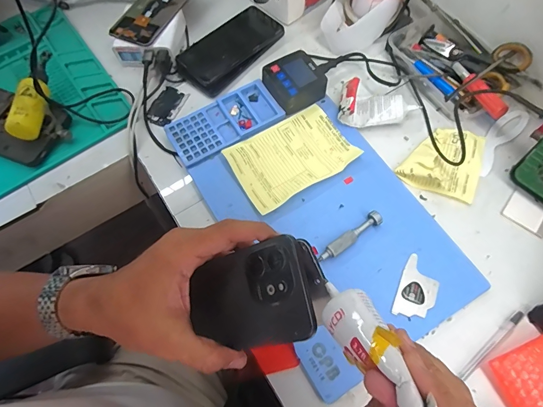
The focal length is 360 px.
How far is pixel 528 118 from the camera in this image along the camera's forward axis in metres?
0.486

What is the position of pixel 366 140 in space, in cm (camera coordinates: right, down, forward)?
(12.6, -8.4, 47.3)

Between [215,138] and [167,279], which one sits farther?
[215,138]

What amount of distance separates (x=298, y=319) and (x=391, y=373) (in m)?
0.075

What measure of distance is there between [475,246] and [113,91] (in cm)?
52.1

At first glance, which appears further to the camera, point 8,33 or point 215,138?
point 8,33

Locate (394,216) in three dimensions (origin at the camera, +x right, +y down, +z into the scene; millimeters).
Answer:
(149, 16, 430)

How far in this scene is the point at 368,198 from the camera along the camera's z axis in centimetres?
43.9

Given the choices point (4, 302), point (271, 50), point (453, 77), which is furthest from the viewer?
point (271, 50)

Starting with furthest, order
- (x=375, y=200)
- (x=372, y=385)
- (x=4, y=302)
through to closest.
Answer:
(x=375, y=200)
(x=4, y=302)
(x=372, y=385)

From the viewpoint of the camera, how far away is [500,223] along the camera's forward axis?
1.407ft

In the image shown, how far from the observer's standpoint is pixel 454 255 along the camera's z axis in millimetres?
410

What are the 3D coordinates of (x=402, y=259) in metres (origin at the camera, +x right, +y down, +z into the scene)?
(0.150, 0.065, 0.407)

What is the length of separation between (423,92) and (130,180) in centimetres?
43.8

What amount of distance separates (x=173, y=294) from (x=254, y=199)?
0.188m

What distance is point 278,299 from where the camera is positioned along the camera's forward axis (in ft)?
0.856

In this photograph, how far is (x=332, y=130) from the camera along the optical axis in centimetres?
47.1

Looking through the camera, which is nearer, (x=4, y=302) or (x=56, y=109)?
(x=4, y=302)

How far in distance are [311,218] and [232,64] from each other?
254 millimetres

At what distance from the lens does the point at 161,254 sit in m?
0.266

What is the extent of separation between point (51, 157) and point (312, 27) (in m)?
0.425

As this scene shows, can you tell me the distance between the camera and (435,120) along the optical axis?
0.489 metres

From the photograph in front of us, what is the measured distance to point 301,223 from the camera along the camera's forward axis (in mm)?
428
